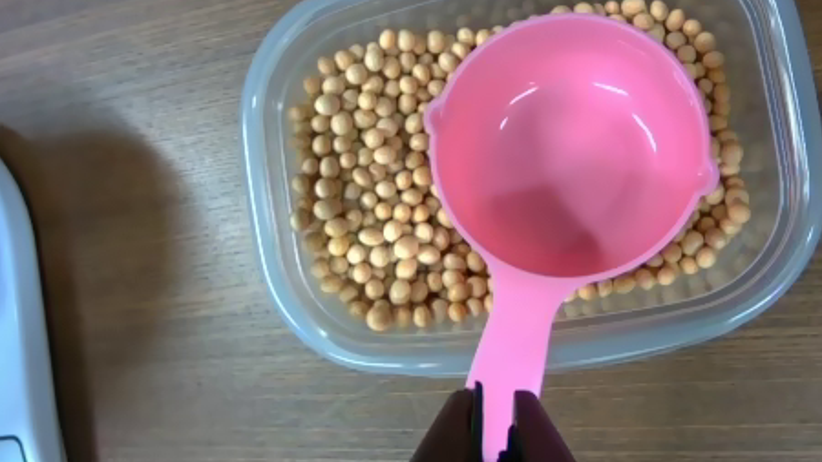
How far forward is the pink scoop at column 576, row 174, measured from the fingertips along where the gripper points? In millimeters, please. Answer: 90 millimeters.
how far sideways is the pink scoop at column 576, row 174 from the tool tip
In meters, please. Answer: 0.023 meters right.
